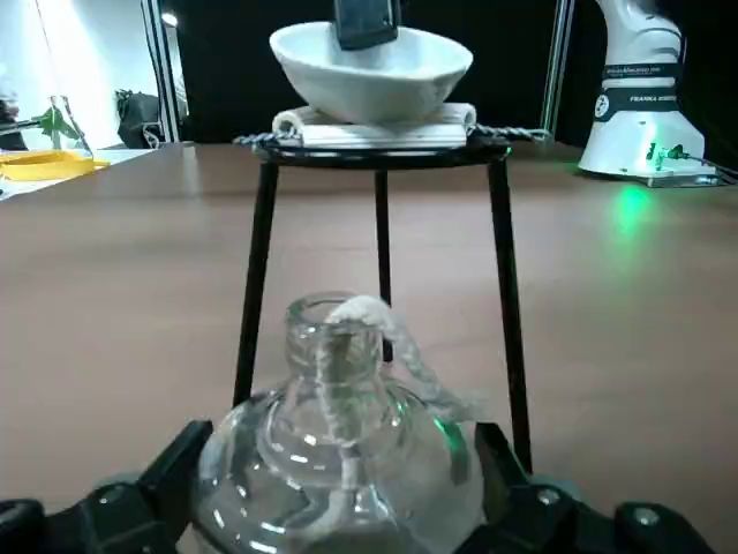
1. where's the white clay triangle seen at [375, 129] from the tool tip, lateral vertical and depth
right 0.4 inches; up 3.8 inches; back 0.6 inches
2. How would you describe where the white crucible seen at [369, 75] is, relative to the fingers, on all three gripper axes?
right 0.3 inches; up 4.3 inches; back 0.9 inches
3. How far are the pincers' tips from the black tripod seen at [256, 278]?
2.4 inches
